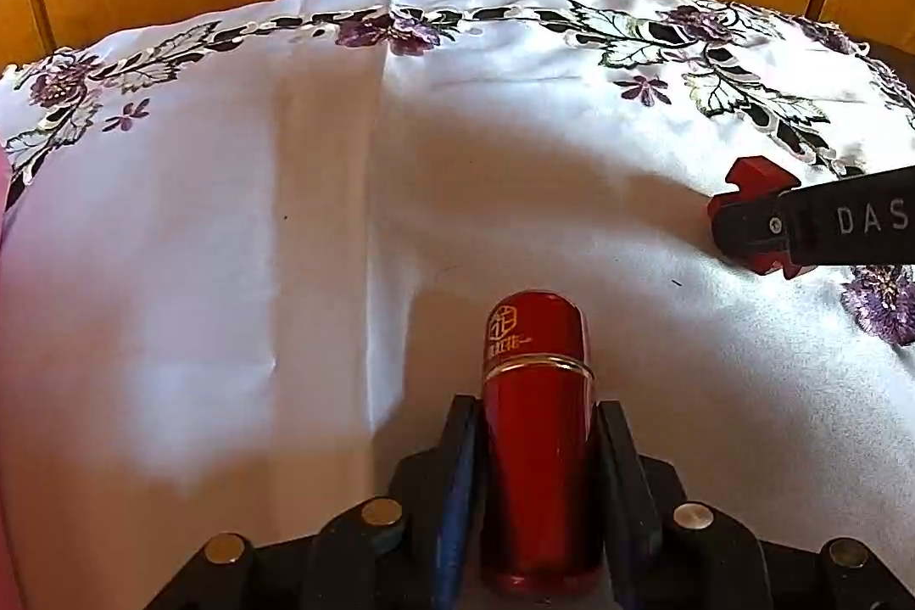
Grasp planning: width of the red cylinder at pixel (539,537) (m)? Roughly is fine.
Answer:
Approx. 0.02m
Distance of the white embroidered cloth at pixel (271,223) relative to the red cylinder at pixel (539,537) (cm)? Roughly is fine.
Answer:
Approx. 13cm
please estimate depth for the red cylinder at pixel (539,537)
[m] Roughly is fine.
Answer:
Approx. 0.09m
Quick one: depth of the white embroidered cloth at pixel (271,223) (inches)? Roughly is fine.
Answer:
Approx. 6in
